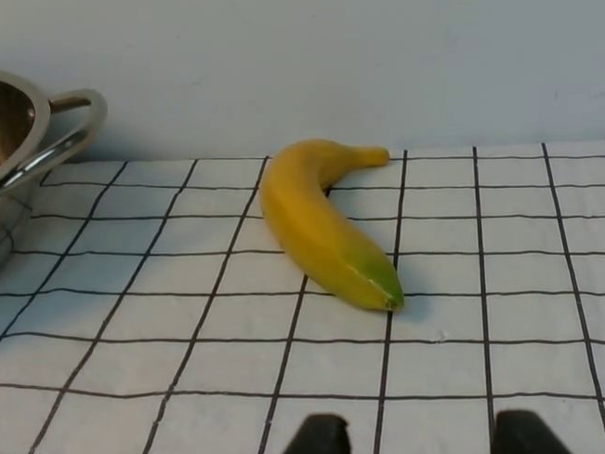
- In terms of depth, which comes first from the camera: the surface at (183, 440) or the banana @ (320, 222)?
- the surface at (183, 440)
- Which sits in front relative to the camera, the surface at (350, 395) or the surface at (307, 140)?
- the surface at (350, 395)
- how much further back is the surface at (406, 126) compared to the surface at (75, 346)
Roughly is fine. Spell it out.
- fifteen centimetres
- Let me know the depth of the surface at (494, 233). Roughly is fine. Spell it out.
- forty-eight centimetres
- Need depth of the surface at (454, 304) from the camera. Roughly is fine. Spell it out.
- forty-three centimetres
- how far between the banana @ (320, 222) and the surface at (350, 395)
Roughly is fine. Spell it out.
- ten centimetres
